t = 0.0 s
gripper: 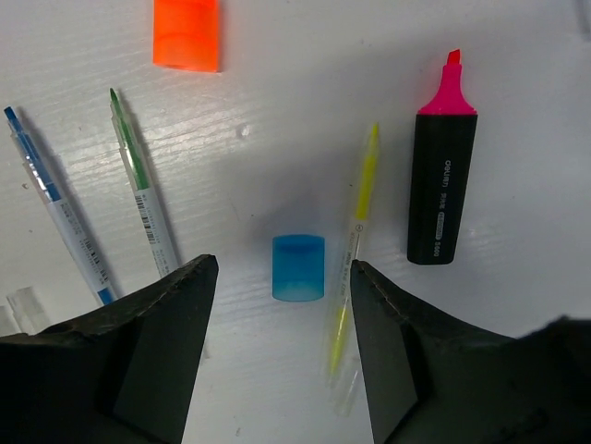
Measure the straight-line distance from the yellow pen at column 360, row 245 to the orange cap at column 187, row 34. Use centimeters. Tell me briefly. Best guess: 12.6 cm.
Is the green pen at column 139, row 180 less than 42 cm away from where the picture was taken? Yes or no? Yes.
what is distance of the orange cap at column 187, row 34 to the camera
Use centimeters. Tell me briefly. Depth: 15.3 cm.
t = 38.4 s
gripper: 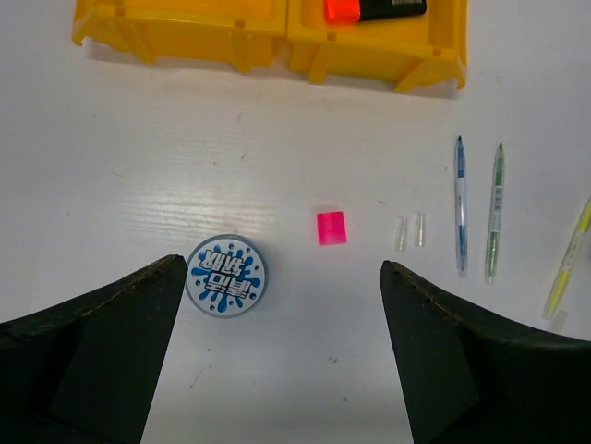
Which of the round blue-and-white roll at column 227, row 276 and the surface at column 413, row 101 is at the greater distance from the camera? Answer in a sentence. That would be the surface at column 413, row 101.
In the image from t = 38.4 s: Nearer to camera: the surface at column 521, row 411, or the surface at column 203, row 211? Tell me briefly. Closer: the surface at column 521, row 411
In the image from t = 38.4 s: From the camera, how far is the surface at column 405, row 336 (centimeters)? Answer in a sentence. I'd say 11.6 cm.
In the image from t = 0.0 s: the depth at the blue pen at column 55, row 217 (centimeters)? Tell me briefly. Maybe 17.2 cm.
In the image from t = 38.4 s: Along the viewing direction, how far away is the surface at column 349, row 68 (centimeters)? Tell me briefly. About 34.0 cm from the camera.
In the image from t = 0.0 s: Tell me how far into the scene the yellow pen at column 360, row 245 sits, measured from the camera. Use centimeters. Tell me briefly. About 18.7 cm.
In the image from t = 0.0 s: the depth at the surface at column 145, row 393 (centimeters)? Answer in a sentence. The camera is 8.3 cm from the surface at column 145, row 393.
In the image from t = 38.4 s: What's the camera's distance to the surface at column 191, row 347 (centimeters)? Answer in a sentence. It's roughly 33.5 cm from the lens.
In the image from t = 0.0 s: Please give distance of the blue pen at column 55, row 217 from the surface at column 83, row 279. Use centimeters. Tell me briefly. roughly 3.6 cm
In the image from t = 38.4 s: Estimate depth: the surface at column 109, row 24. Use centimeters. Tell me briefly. Looks like 27.7 cm.
